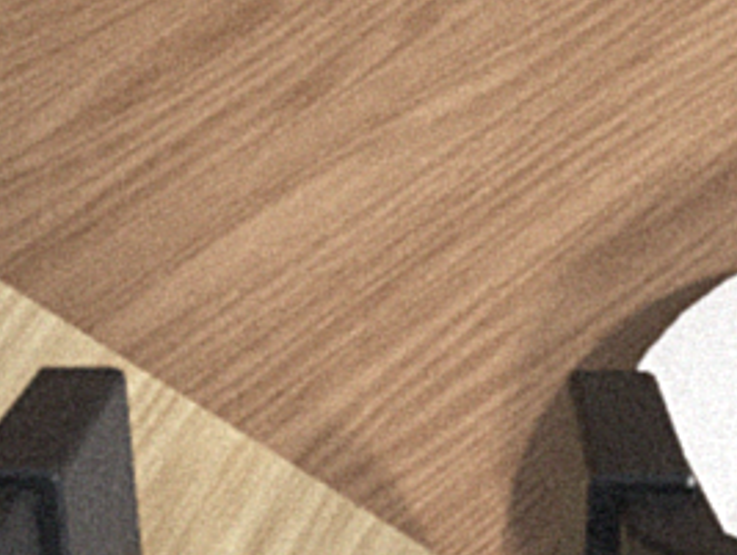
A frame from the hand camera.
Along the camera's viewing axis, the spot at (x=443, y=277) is 34 cm out.
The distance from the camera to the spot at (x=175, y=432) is 32 cm.
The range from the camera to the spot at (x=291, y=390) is 33 cm.
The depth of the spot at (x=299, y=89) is 36 cm.
